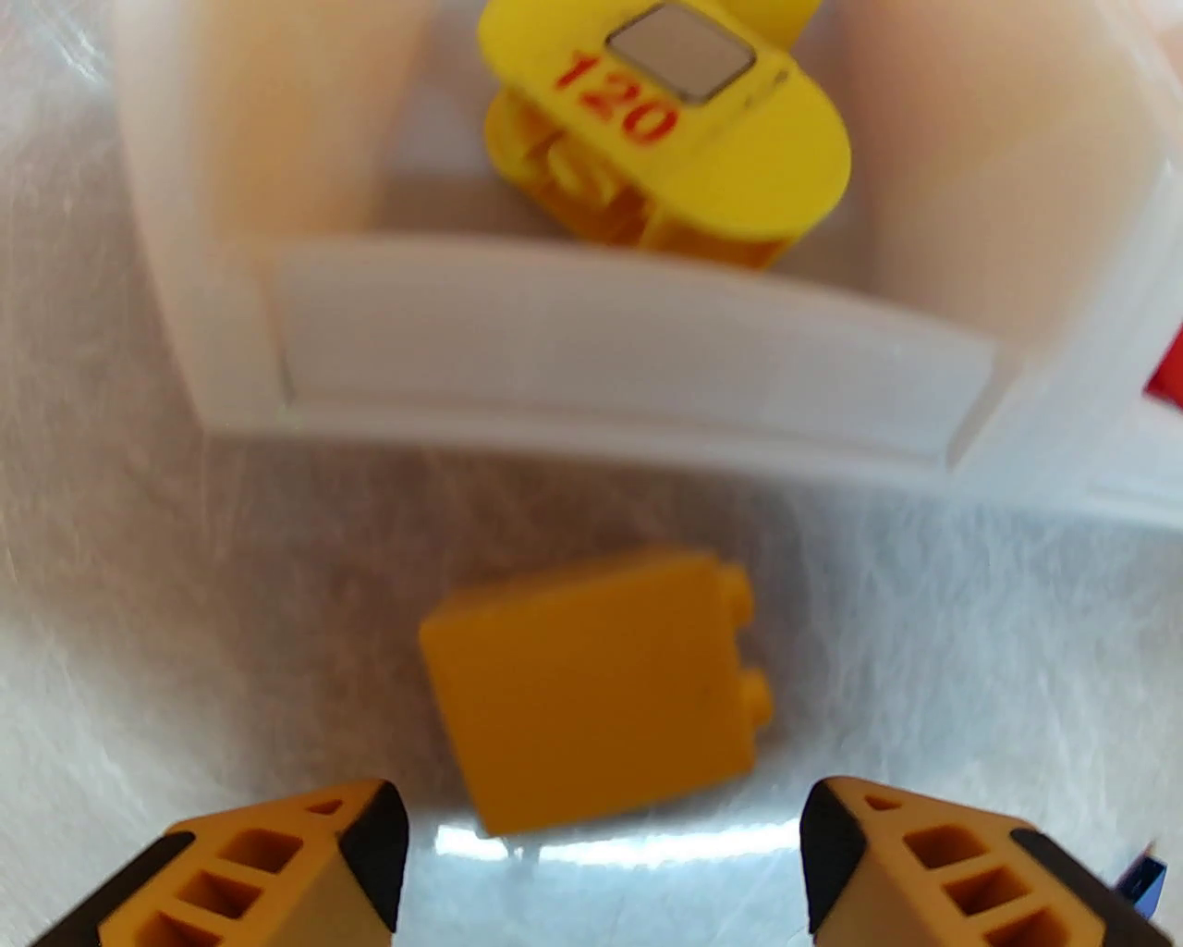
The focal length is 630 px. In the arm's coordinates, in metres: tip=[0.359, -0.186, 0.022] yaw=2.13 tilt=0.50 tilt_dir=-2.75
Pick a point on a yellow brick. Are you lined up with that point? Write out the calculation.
Yellow brick: at (593, 683)
Going straight down, the gripper lands at: (555, 783)
Offset right in the image ≈ 0.004 m
Offset up in the image ≈ 0.023 m
Image right, in the arm's axes = (cos(yaw), sin(yaw)) = (cos(2.13), sin(2.13)) = (-0.531, 0.848)
Image up, in the arm's axes = (-sin(yaw), cos(yaw)) = (-0.848, -0.531)
Move = offset right × image right + offset up × image up = 0.004 × (-0.531, 0.848) + 0.023 × (-0.848, -0.531) = (-0.022, -0.009) m
New position = tip + move = (0.359, -0.186) + (-0.022, -0.009) = (0.337, -0.195) m
Length of the move = √((-0.022)² + (-0.009)²) = 0.024 m
Lined up (within 0.02 m)? 0.024 ≥ 0.02, so no
